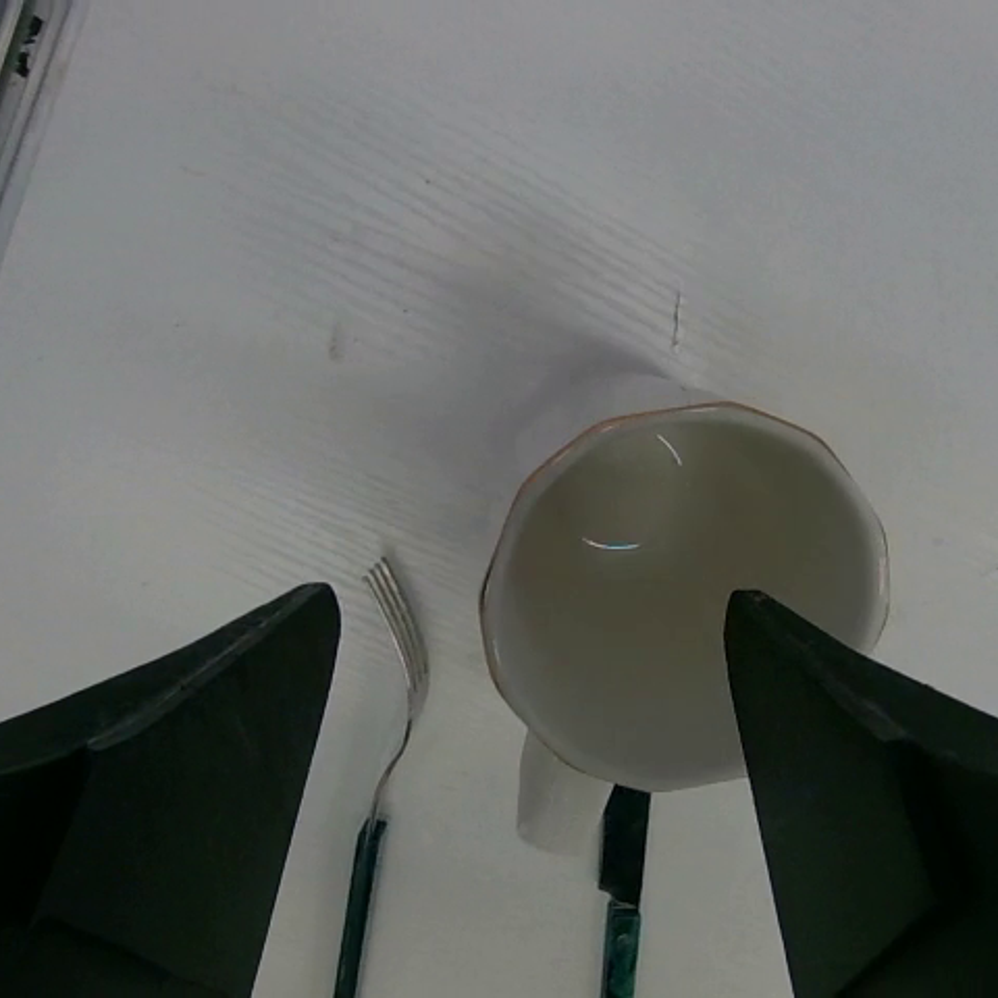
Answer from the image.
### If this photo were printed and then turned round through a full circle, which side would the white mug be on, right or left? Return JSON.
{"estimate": "right"}

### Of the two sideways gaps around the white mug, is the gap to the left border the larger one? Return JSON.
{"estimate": "yes"}

